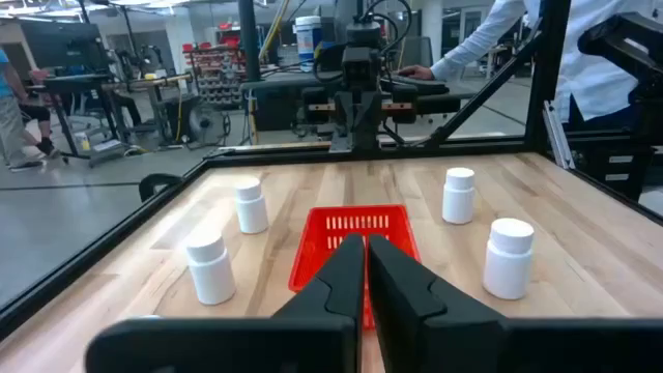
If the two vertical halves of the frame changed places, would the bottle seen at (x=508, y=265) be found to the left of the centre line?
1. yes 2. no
1
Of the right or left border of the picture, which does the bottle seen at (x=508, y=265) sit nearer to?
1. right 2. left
1
